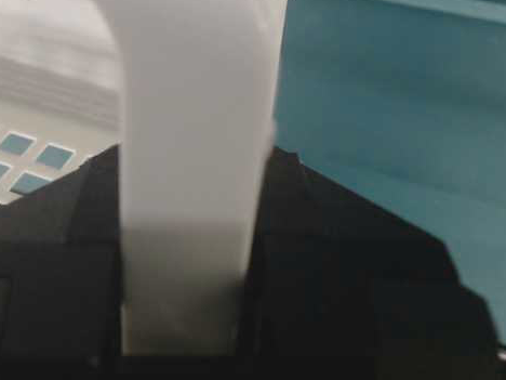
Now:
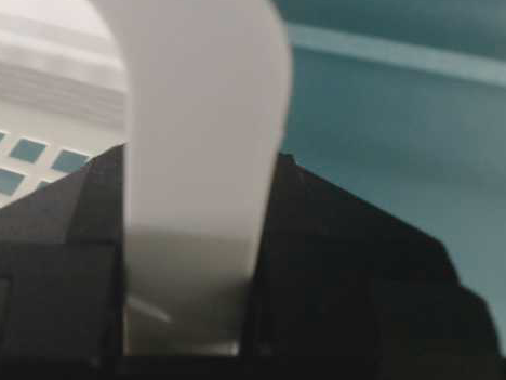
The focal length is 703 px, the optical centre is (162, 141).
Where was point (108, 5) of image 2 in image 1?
moved
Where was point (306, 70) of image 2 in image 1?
[405, 22]
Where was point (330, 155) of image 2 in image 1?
[420, 93]
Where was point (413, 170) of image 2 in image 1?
[488, 106]
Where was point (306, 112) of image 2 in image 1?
[403, 56]
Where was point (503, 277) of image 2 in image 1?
out of view
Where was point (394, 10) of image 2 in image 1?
out of view
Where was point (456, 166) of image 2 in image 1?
out of view
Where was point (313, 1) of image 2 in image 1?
out of view
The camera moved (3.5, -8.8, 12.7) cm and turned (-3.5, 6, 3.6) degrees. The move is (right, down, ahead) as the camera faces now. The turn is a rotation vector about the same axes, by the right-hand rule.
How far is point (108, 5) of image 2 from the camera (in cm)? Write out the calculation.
Same point in image 1: it moved, so can't triangulate
Depth by eye ~ 8.2 cm
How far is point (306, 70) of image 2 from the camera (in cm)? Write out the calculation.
Same point in image 1: (405, 22)
Lens distortion: small
Without the rotation = (405, 22) rotated by (3.5, -6, -3.6) degrees = (319, -31)
Shift in y = -31 - 70 = -101 px
Pixels from centre = -31 - 141 = -172 px
Depth = (focal length * move down - pixels from centre * move ahead) / shift = (703 * (-8.8) - (-172) * 12.7) / (-101) = (-6186.4 - (-2184.4)) / (-101) = -4002 / (-101) = 39.6 cm
